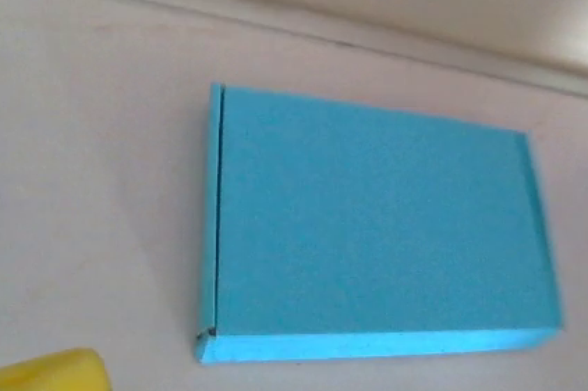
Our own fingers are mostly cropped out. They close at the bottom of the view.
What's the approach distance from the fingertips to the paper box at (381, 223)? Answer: 18.2 cm
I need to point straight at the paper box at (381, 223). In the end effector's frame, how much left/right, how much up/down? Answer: right: 0.1 cm / down: 7.8 cm
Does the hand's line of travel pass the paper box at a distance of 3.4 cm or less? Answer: no
